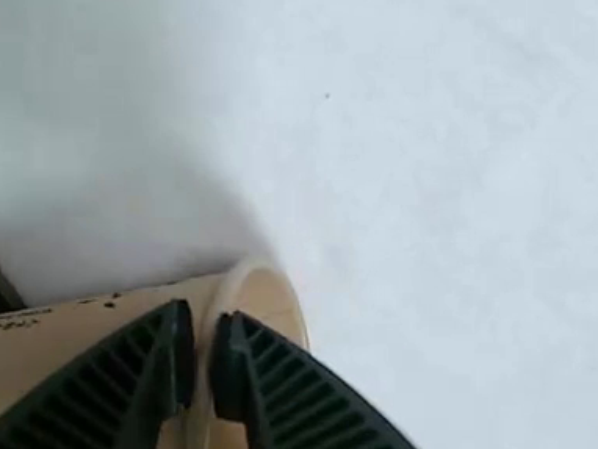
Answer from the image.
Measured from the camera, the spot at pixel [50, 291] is 7.1 inches away.
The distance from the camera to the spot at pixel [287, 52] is 5.9 inches.
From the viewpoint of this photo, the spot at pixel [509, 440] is 7.9 inches away.
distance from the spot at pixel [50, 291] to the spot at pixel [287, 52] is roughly 3.4 inches
